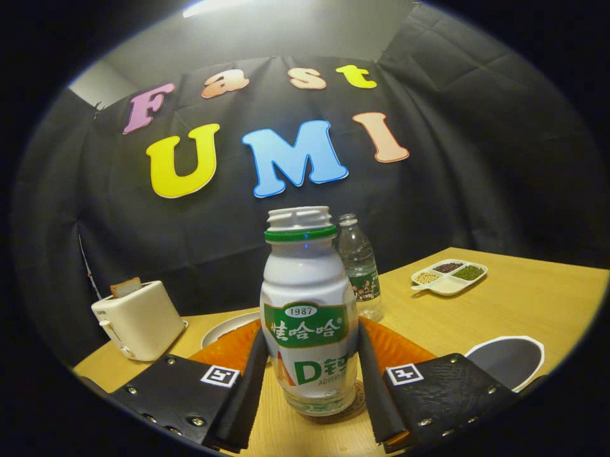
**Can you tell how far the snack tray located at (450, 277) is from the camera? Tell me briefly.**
Depth: 34.2cm.

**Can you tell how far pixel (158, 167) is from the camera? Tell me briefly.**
Depth: 58.8cm.

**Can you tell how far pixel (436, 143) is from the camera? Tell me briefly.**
Depth: 72.1cm.

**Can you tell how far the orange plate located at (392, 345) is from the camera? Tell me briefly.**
Depth: 8.6cm.

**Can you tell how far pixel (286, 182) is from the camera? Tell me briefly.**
Depth: 66.9cm.

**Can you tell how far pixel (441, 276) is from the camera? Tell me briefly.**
Depth: 36.5cm.

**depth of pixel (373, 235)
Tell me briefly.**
About 70.0cm from the camera.

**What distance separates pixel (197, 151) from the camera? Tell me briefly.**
62.6cm from the camera.

